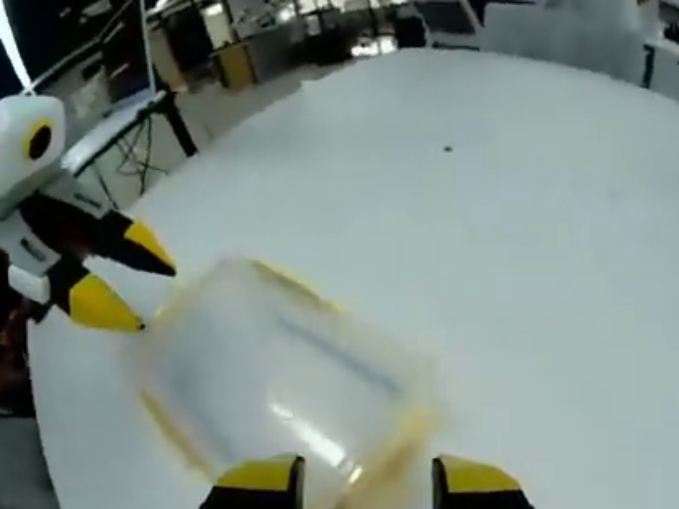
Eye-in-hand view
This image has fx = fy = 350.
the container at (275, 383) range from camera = 23.1 cm
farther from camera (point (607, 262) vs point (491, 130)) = point (491, 130)
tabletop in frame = yes
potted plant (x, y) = potted plant not visible
